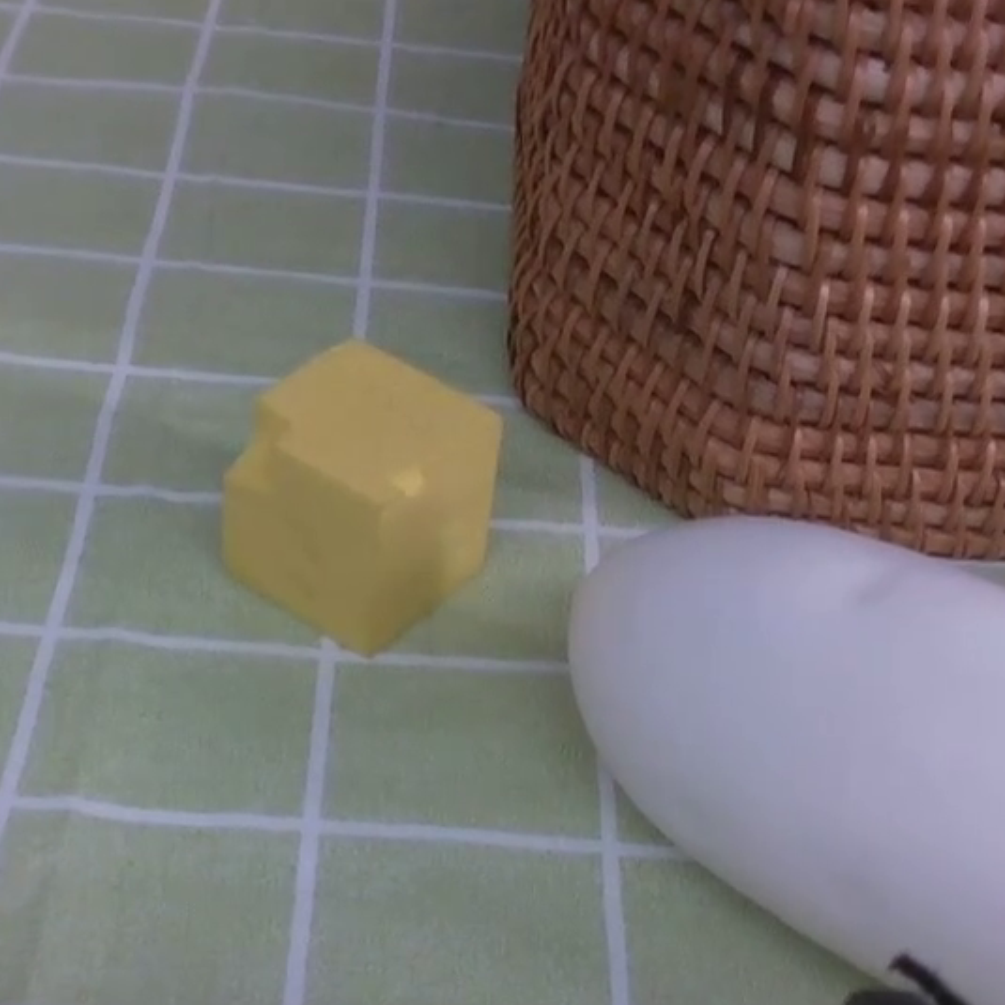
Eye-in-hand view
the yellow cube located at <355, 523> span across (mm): 47
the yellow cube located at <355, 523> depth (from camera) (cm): 27.0
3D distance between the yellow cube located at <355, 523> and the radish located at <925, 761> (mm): 99
